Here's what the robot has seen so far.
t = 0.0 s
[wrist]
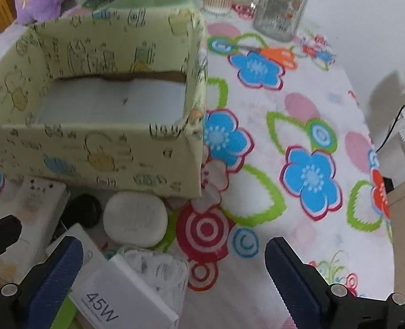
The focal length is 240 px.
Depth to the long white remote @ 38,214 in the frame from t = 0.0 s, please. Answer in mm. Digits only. 157
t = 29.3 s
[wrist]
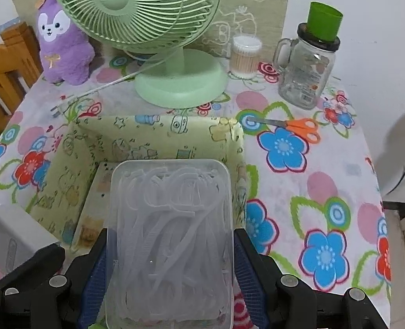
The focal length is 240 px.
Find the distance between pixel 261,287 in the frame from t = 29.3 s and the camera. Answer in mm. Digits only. 74
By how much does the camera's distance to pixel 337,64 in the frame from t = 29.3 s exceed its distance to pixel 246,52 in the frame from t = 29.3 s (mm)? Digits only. 71
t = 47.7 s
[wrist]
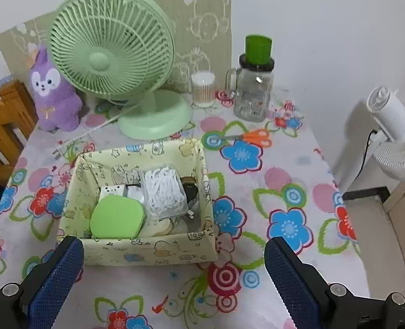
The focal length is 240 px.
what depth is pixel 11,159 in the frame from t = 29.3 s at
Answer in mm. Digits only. 331
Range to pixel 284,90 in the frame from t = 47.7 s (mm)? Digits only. 619
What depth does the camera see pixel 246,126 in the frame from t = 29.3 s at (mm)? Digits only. 376
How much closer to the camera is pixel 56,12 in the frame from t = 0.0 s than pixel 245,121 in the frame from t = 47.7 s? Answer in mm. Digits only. 184
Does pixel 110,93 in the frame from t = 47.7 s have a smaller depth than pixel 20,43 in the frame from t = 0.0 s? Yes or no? No.
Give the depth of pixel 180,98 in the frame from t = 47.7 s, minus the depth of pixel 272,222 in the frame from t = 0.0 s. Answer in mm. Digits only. 346
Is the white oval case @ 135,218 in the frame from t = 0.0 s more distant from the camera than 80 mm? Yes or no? Yes.
